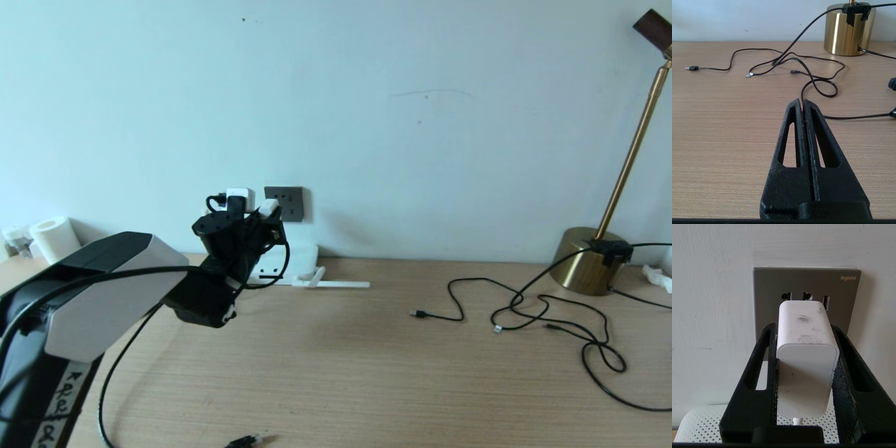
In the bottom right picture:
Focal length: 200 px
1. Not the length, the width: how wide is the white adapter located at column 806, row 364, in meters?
Just about 0.029 m.
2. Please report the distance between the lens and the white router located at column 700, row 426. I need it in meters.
It's roughly 0.215 m from the lens.
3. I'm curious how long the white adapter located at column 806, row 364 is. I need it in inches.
2.8 in, roughly.
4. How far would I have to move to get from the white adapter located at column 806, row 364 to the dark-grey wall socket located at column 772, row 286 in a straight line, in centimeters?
They're about 8.6 cm apart.
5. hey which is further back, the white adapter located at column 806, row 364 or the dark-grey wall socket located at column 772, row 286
It would be the dark-grey wall socket.
